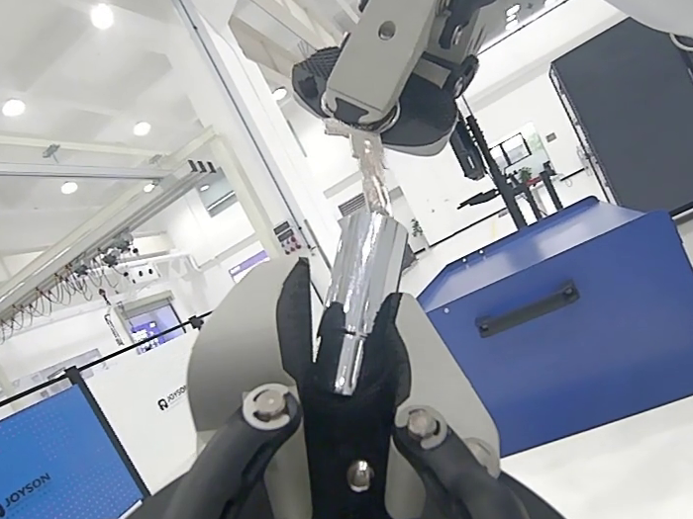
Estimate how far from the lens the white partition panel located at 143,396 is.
3.736 metres
